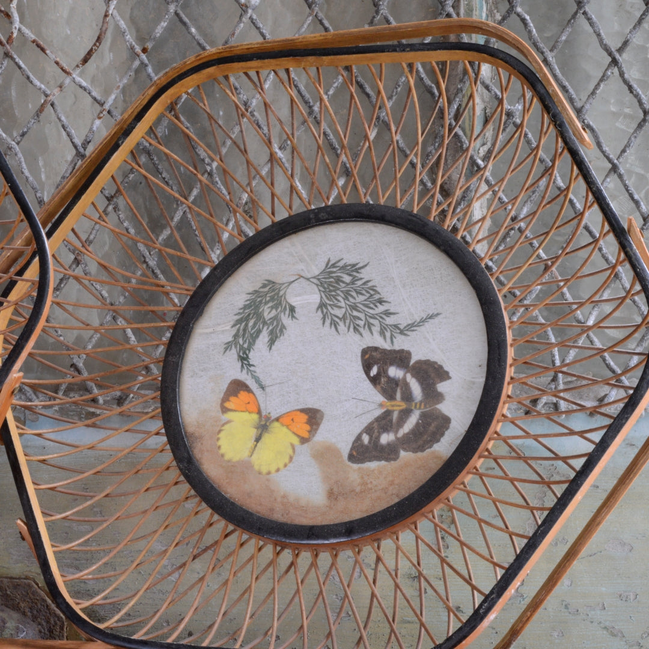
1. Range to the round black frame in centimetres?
roughly 53.2 centimetres
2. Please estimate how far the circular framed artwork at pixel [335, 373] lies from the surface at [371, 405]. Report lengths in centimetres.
roughly 3.0 centimetres
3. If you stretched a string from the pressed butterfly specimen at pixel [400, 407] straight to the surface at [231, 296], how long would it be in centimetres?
roughly 13.1 centimetres
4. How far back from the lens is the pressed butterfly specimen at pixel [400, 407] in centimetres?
roughly 55.8 centimetres
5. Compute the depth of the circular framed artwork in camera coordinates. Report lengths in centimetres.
roughly 57.8 centimetres
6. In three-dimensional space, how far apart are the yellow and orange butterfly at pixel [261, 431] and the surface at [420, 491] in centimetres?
roughly 10.1 centimetres
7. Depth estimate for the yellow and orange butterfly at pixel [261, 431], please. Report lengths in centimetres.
roughly 57.6 centimetres
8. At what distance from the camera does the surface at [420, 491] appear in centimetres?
roughly 53.1 centimetres
